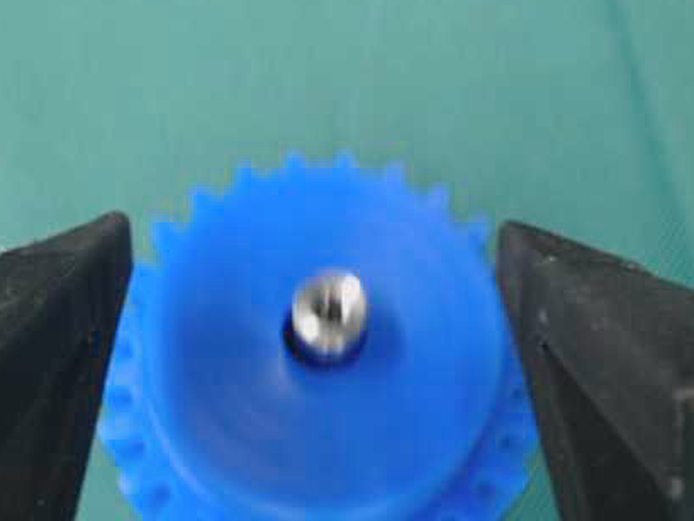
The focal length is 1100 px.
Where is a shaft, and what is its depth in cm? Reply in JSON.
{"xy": [330, 308], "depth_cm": 17.5}
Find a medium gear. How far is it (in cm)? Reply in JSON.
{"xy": [316, 382], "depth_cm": 17.5}
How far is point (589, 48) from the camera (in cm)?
25.4
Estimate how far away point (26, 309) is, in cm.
11.0
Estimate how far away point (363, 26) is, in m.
0.255
